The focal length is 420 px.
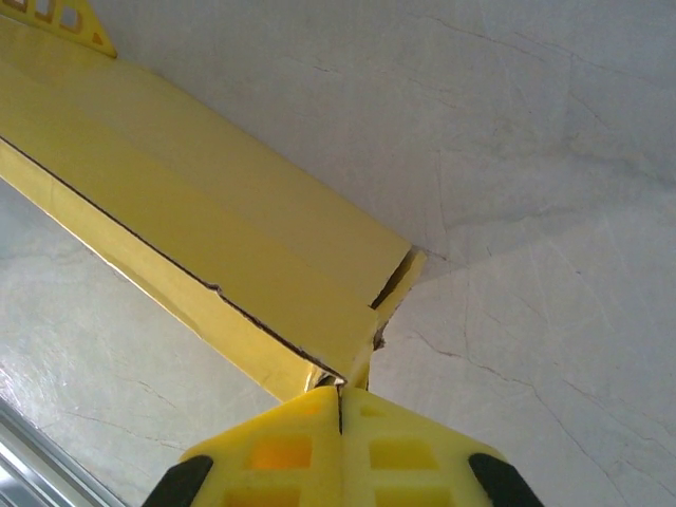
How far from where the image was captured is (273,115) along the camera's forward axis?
243mm

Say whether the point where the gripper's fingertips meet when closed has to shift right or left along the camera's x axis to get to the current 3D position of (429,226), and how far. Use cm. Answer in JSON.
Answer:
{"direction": "right", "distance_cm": 5.1}

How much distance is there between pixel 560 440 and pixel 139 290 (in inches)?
10.67

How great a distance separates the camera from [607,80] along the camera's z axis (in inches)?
7.80

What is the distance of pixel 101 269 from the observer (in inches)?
11.27

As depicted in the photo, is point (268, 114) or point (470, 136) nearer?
point (470, 136)

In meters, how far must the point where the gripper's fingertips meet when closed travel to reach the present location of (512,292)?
0.159

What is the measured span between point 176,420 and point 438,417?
0.176 meters

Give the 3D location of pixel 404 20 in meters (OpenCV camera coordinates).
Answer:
(0.038, -0.124, 0.219)

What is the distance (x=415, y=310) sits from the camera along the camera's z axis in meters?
0.234

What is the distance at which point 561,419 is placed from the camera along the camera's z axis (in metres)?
0.220

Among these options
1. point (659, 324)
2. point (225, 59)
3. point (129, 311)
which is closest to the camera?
point (659, 324)

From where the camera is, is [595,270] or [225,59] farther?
[225,59]

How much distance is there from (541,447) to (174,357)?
0.230 metres

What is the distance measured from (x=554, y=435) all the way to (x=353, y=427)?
20.0 cm

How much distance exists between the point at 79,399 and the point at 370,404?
306 mm

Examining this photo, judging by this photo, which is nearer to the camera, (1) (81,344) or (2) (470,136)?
(2) (470,136)

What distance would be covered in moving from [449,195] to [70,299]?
0.270 m

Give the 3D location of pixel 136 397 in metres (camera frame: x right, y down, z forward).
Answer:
(-0.138, 0.101, 0.291)

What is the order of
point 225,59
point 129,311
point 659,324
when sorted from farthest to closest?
point 129,311 > point 225,59 > point 659,324

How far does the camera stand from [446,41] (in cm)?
21.5

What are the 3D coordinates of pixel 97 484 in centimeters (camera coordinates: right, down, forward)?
(-17.6, 17.2, 30.8)

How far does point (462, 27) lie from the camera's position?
0.212 metres

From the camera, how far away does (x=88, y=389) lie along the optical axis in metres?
0.301

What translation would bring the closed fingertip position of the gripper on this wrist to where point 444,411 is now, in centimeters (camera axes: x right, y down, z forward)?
(6.2, 5.4, 14.3)

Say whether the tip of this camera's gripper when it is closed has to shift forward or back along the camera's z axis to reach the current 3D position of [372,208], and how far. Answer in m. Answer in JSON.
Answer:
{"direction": "forward", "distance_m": 0.141}

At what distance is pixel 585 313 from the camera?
21.1 cm
